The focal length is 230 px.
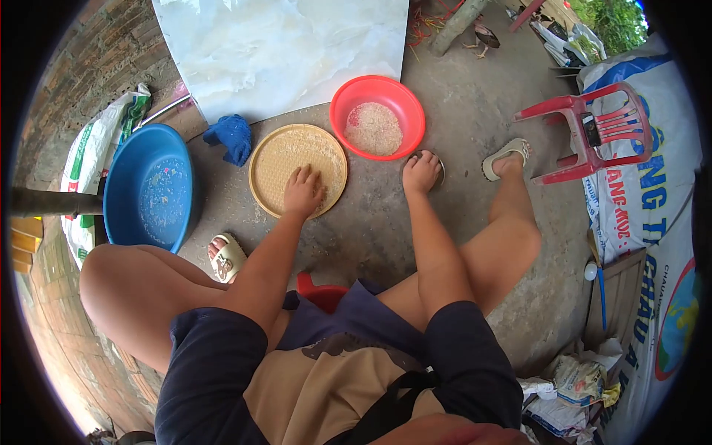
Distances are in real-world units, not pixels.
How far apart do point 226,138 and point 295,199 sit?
285 millimetres

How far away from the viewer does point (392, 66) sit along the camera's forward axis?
1.825 feet

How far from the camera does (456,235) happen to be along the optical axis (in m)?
0.703

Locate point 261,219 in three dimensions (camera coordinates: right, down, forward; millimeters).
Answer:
(-276, -4, 590)

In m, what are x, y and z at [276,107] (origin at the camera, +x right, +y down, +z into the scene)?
(-0.243, -0.326, 0.569)

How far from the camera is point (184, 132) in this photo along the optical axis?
529mm

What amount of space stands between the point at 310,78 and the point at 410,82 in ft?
1.142

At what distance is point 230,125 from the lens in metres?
0.496

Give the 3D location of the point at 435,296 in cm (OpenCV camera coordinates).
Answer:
(11.1, 11.2, 31.7)

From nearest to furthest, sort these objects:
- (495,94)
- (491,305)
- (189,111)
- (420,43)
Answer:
1. (491,305)
2. (189,111)
3. (420,43)
4. (495,94)

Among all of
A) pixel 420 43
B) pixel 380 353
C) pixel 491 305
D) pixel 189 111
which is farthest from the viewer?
pixel 420 43

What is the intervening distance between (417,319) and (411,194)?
27.9 centimetres

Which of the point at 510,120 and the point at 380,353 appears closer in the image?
the point at 380,353

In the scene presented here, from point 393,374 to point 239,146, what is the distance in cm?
62.0

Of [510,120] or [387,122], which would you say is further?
[510,120]

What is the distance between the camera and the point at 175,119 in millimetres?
517

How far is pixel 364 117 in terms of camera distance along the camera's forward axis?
62.8cm

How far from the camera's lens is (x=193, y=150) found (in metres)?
0.540

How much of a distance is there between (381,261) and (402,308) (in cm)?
27.8

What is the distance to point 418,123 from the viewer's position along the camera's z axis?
586mm

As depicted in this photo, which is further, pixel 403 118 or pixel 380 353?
pixel 403 118

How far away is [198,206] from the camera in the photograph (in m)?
0.539

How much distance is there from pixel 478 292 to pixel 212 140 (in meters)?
0.728
